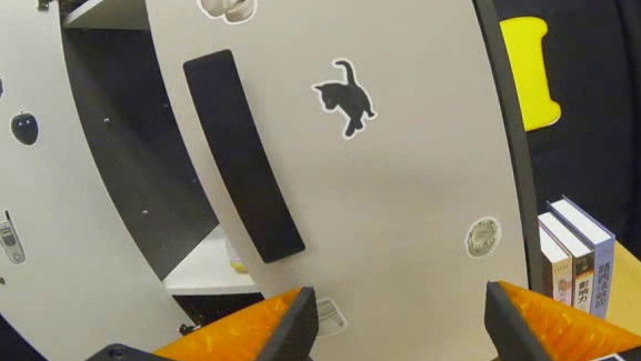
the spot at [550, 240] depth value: 43.4 cm
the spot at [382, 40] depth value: 24.5 cm
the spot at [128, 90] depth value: 51.3 cm
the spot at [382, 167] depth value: 27.4 cm
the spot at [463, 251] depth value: 31.6 cm
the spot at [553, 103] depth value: 67.4 cm
